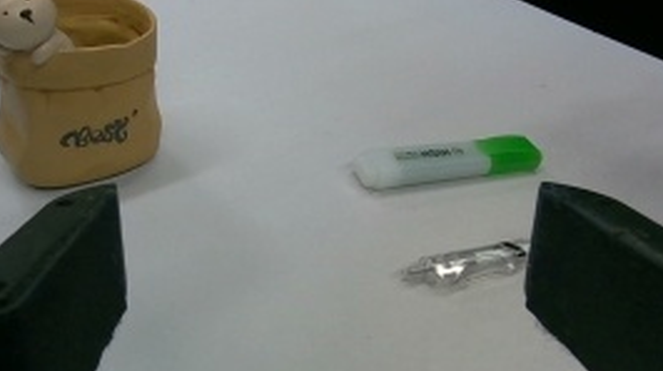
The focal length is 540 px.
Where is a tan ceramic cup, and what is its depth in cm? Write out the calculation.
Location: (81, 120)
Opposite edges: (1, 93), (153, 85)
Apparent size = √((153 − 1)² + (93 − 85)²) = 152 px
True size ≈ 6.9 cm
Depth = focal length × true size ÷ apparent size = 540 × 6.9 ÷ 152 = 24.5 cm
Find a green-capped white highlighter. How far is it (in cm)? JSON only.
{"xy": [414, 165], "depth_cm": 30.6}
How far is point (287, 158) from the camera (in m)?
0.319
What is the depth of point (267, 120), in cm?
34.7
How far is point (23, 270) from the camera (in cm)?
6.9
